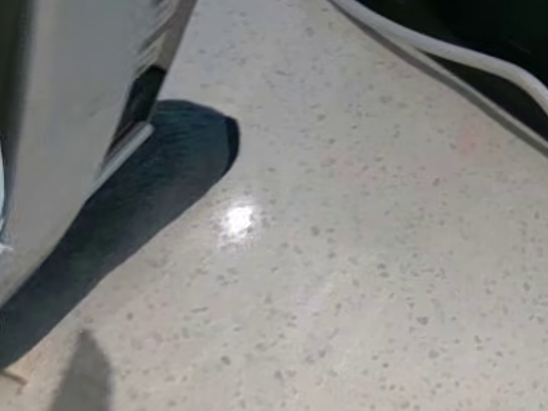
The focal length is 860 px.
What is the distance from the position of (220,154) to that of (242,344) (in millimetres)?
73

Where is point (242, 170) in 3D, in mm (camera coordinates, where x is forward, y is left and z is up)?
(350, 14, 14)

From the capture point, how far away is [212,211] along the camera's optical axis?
33.4 cm

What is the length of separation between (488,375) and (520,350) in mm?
22

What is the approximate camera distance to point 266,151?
1.181 feet

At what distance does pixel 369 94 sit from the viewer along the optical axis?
0.402 m

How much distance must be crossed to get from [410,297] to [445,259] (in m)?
0.029

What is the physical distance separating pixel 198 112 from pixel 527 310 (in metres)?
0.163

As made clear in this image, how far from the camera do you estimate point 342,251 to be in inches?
13.72

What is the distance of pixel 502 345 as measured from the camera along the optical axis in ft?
1.173

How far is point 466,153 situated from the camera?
0.407 metres

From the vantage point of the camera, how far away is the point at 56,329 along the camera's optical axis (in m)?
0.287

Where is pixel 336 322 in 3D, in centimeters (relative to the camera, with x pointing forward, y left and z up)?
(33.0, -2.2, -4.4)

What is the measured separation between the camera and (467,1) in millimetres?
439

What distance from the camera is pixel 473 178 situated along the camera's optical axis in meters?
0.400

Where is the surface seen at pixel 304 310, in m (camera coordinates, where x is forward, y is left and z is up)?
(0.327, -0.010, -0.040)
